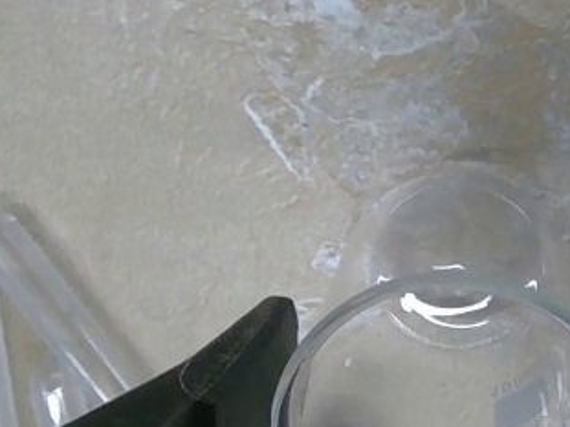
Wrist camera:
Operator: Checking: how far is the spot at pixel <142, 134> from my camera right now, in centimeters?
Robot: 20.8
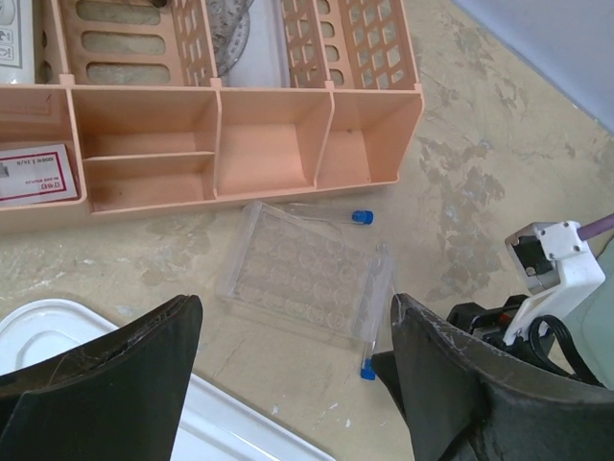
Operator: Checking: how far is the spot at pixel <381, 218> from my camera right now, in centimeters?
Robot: 39.8
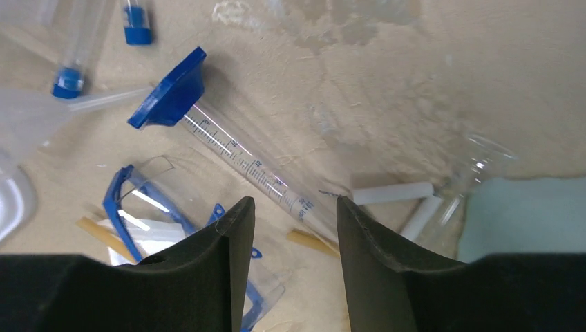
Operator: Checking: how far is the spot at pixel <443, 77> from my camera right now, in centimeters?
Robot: 18.1
